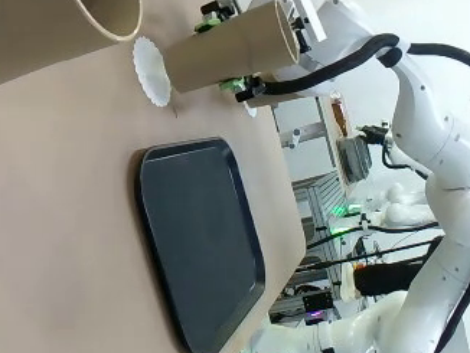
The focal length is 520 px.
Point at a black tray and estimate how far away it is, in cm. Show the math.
Position in the image: (192, 202)
Endpoints: (176, 144), (230, 336)
Apparent size = √((230 − 176)² + (336 − 144)²) = 199 px
Physical size ≈ 26.4 cm
Depth = focal length × physical size / apparent size = 520 × 26.4 / 199 = 69.0 cm
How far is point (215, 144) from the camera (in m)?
0.832
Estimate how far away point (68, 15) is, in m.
0.233
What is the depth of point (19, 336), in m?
0.337
